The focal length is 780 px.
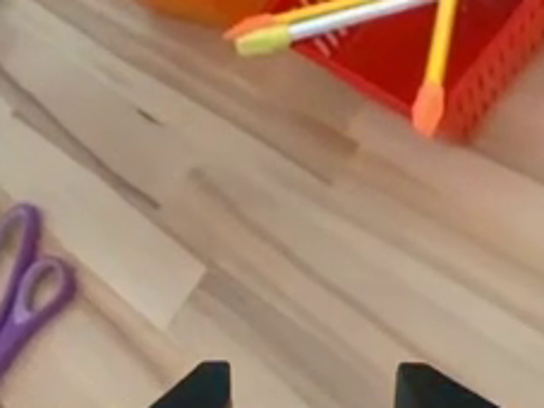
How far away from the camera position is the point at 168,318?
16.14 inches

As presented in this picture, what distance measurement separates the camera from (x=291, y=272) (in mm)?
389

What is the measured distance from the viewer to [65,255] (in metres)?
0.46

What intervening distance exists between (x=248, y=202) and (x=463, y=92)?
5.24 inches

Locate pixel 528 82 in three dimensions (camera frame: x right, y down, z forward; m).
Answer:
(0.121, -0.057, 0.376)

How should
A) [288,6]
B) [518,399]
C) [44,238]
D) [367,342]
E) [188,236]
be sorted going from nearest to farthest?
[518,399] < [367,342] < [288,6] < [188,236] < [44,238]

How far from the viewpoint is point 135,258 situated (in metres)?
0.43

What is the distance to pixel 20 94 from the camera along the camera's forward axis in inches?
20.91

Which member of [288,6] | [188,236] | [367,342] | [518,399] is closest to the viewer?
[518,399]

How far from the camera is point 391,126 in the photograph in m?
0.40

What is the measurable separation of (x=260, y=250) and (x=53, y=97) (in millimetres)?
201

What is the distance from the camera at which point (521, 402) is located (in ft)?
1.05

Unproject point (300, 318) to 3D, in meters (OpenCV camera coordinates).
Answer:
(0.014, 0.056, 0.378)

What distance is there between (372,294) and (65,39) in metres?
0.29

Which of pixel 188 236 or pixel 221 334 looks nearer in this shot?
pixel 221 334

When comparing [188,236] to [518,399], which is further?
[188,236]

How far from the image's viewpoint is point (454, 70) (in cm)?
38.4

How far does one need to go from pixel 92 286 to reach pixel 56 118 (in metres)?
0.13

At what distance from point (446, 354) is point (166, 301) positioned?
153 mm

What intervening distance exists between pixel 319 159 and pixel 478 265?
102mm

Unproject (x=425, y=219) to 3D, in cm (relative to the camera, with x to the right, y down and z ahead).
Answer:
(7.2, 0.8, 37.1)

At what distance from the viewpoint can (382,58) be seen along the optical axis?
1.325ft

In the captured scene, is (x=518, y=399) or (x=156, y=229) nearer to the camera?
(x=518, y=399)
